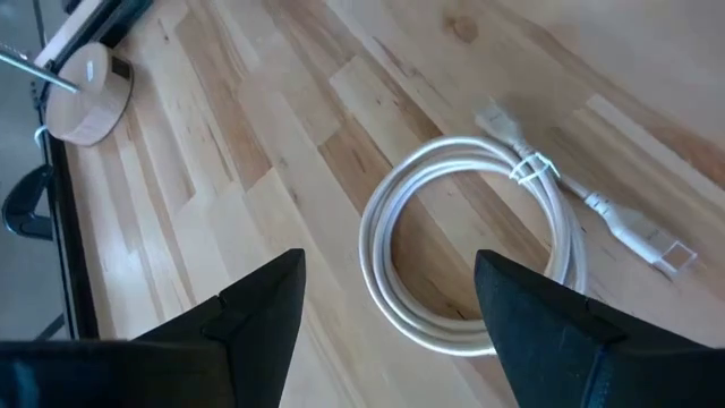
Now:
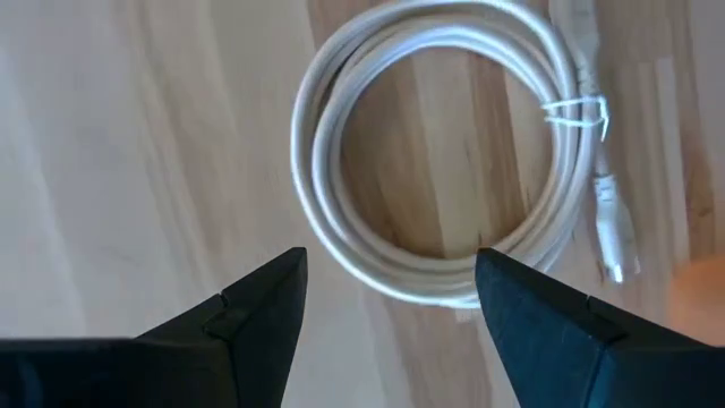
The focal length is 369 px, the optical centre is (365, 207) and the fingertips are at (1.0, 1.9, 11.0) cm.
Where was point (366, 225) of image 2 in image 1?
[425, 308]
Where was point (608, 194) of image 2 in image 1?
[602, 207]
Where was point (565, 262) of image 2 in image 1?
[615, 280]
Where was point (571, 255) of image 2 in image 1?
[617, 271]
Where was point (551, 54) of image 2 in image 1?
[489, 149]
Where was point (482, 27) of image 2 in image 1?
[447, 158]
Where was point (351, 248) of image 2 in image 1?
[418, 328]
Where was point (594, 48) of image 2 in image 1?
[515, 129]
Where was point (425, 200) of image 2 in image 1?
[465, 277]
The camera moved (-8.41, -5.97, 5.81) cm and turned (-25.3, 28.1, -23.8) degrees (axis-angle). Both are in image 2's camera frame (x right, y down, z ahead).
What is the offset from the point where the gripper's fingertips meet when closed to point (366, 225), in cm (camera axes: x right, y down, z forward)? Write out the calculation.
Match in image 1: (425, 308)
Lens distortion: small
With the camera's turn undone = (425, 308) rotated by (25.3, -28.1, 23.8) degrees = (229, 121)
Disparity in x = 229 - 366 = -137 px
Pixels from centre = 229 - 365 = -136 px
Depth = (focal length * move right - pixels from centre * move ahead) / disparity = (369 * (-8.41) - (-136) * 5.81) / (-137) = (-3103.29 - (-790.16)) / (-137) = -2313.13 / (-137) = 16.9 cm
Right of the camera = (x - centre x) * depth / focal length = (366 - 365) * 16.9 / 369 = 0.0 cm
Down from the camera = (y - centre y) * depth / focal length = (225 - 207) * 16.9 / 369 = 0.8 cm
Offset = (right, down, depth) - fingertips = (0.0, 0.8, 16.9) - (1.0, 1.9, 11.0) = (-1.0, -1.1, 5.9) cm
Between the fingers? no
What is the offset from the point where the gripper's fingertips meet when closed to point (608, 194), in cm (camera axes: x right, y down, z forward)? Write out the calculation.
Match in image 1: (602, 207)
Lens distortion: small
With the camera's turn undone = (602, 207) rotated by (25.3, -28.1, 23.8) degrees = (417, 103)
Disparity in x = 417 - 608 = -191 px
Pixels from centre = 417 - 365 = 52 px
Depth = (focal length * move right - pixels from centre * move ahead) / disparity = (369 * (-8.41) - 52 * 5.81) / (-191) = (-3103.29 - 302.12) / (-191) = -3405.41 / (-191) = 17.8 cm
Right of the camera: about 11.9 cm
Down from the camera: about -0.6 cm
Offset = (right, down, depth) - fingertips = (11.9, -0.6, 17.8) - (1.0, 1.9, 11.0) = (10.9, -2.5, 6.8) cm
Between the fingers? no
